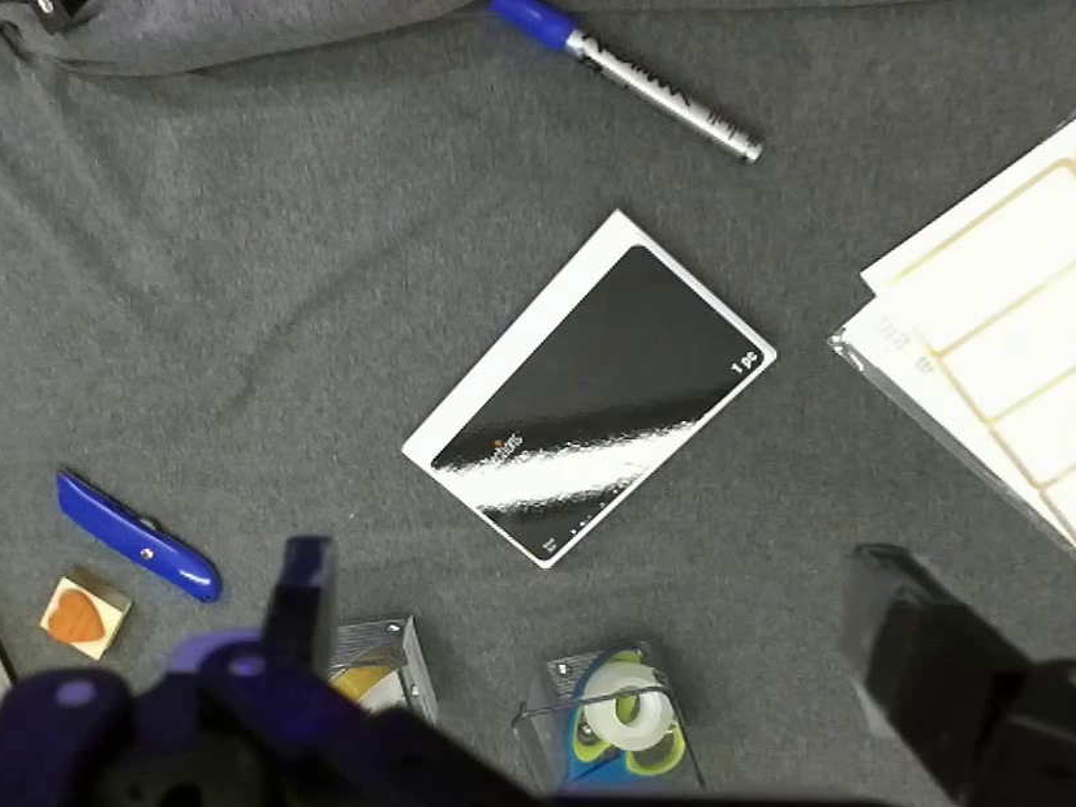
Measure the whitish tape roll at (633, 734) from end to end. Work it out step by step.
Physical size ≈ 5.8 cm
Edge pixels: (601, 665), (651, 746)
Size in the image = √((651 - 601)² + (746 - 665)²) = 95 px
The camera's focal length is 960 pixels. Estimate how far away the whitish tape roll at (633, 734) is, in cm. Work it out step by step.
Depth = focal length · physical size / size in the image = 960 · 5.8 / 95 = 58.6 cm
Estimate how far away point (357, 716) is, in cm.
9.8
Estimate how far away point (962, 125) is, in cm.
48.8
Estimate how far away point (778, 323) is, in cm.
54.4
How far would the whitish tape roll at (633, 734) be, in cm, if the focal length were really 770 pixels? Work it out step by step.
Depth = focal length · physical size / size in the image = 770 · 5.8 / 95 = 47.0 cm
